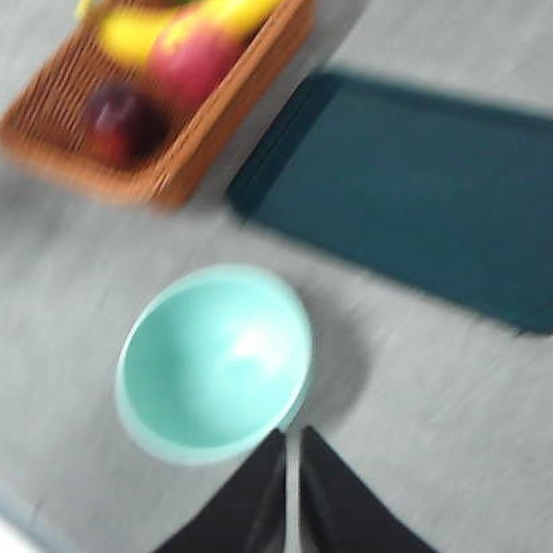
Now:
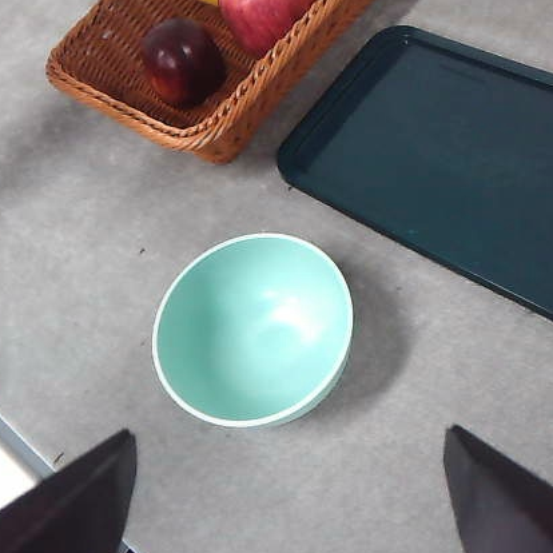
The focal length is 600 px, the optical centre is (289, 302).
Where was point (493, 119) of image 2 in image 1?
[427, 142]
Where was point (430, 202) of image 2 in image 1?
[376, 224]
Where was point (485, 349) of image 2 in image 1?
[441, 358]
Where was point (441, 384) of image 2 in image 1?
[403, 396]
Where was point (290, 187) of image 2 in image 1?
[241, 225]
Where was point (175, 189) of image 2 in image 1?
[132, 236]
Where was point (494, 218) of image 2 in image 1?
[437, 233]
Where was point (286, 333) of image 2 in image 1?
[250, 364]
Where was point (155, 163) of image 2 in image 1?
[110, 214]
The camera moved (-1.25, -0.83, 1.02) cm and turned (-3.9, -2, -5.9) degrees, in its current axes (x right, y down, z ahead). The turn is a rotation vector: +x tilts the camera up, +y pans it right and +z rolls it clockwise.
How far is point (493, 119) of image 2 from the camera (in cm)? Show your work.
Same point in image 1: (427, 142)
Lens distortion: small
Corrected for the turn = (427, 142) rotated by (3.9, 2, 5.9) degrees = (471, 112)
Parallax in x = 471 - 493 = -22 px
Pixels from centre = 471 - 289 = 182 px
Depth = (focal length · move right - pixels from centre · move ahead) / parallax = (600 · (-1.25) - 182 · 1.02) / (-22) = (-750 - 185.64) / (-22) = -935.64 / (-22) = 42.5 cm
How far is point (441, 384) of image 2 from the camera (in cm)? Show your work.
Same point in image 1: (403, 396)
Lens distortion: small
Corrected for the turn = (403, 396) rotated by (3.9, 2, 5.9) degrees = (416, 367)
Parallax in x = 416 - 441 = -25 px
Pixels from centre = 416 - 289 = 127 px
Depth = (focal length · move right - pixels from centre · move ahead) / parallax = (600 · (-1.25) - 127 · 1.02) / (-25) = (-750 - 129.54) / (-25) = -879.54 / (-25) = 35.2 cm
